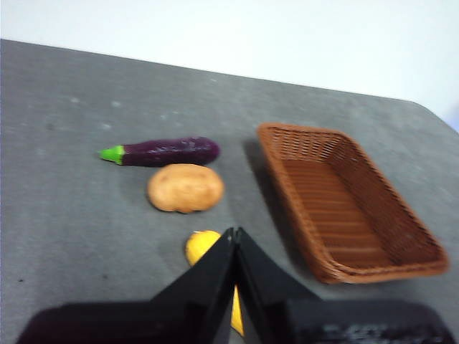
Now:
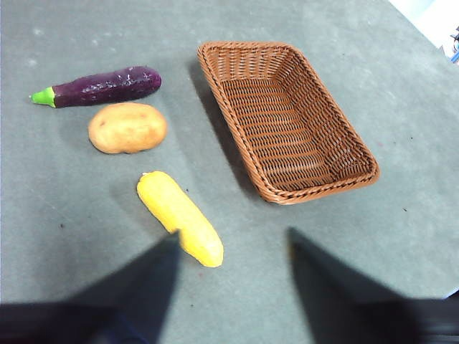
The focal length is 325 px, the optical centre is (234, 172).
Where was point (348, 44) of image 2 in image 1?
[396, 142]
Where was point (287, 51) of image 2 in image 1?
[339, 138]
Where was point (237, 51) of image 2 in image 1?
[292, 133]
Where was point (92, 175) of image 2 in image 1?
[143, 229]
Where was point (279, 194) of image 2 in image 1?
[339, 269]
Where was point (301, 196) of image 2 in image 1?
[363, 274]
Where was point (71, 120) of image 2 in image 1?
[132, 177]
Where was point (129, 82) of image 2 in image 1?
[192, 149]
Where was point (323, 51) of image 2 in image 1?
[371, 145]
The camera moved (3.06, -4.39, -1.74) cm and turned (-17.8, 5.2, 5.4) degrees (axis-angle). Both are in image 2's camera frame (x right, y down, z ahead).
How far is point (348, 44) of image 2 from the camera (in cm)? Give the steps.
Match in image 1: (396, 142)
Lens distortion: small
With the camera's turn undone = (396, 142) rotated by (17.8, -5.2, -5.4) degrees = (364, 22)
Shift in y = 22 - 44 = -22 px
Pixels from centre = 22 - 172 = -150 px
Depth = (focal length × move down - pixels from centre × move ahead) / shift = (325 × (-4.39) - (-150) × (-1.74)) / (-22) = (-1426.75 - 261) / (-22) = -1687.75 / (-22) = 76.7 cm
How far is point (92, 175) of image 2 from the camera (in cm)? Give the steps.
Match in image 1: (143, 229)
Lens distortion: small
With the camera's turn undone = (143, 229) rotated by (17.8, -5.2, -5.4) degrees = (112, 137)
Shift in y = 137 - 175 = -38 px
Pixels from centre = 137 - 172 = -35 px
Depth = (focal length × move down - pixels from centre × move ahead) / shift = (325 × (-4.39) - (-35) × (-1.74)) / (-38) = (-1426.75 - 60.9) / (-38) = -1487.65 / (-38) = 39.1 cm
